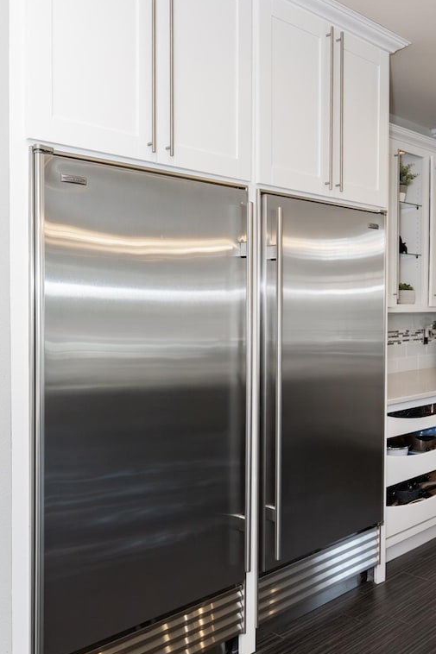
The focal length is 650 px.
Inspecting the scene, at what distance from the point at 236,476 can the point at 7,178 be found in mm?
1282

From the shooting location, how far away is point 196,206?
2202 millimetres

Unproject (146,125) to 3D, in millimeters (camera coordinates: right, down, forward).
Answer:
(-223, -628, 2062)

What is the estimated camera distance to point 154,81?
208 centimetres

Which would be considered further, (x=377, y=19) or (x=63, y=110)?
(x=377, y=19)

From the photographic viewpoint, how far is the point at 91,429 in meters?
1.92

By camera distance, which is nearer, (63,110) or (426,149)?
(63,110)

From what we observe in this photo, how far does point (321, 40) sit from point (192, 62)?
0.79m

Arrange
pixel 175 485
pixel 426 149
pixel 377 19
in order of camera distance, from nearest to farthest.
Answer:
pixel 175 485 → pixel 377 19 → pixel 426 149

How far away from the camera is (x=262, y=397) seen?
2.45 m

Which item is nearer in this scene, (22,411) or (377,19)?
(22,411)

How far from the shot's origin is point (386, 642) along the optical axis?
8.36 feet

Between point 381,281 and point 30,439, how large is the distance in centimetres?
180

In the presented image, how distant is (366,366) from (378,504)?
683 millimetres

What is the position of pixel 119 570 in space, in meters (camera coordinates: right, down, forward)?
(-0.31, 0.76, 2.00)

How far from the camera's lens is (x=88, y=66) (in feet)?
6.28

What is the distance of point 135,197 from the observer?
202 centimetres

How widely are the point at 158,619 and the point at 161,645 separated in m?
0.10

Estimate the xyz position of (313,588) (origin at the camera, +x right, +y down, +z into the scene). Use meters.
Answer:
(0.41, 1.13, 2.75)

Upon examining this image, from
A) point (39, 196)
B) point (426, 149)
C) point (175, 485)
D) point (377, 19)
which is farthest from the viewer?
point (426, 149)

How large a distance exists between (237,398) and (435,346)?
9.21 ft

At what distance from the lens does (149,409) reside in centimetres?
207

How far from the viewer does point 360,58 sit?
289 cm
